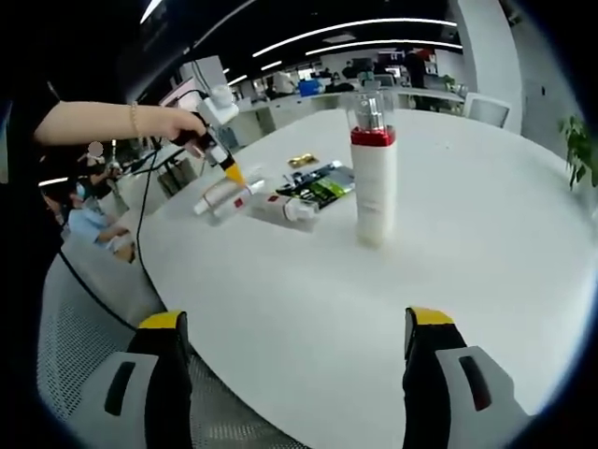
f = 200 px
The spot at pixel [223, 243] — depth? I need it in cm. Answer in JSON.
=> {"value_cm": 30.3}
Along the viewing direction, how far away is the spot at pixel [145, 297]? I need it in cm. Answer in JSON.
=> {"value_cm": 24.0}
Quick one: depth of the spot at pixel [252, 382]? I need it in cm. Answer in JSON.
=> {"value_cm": 13.6}
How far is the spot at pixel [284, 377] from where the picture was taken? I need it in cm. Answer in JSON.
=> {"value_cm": 13.6}
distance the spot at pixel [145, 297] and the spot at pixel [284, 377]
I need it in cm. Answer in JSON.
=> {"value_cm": 25.9}
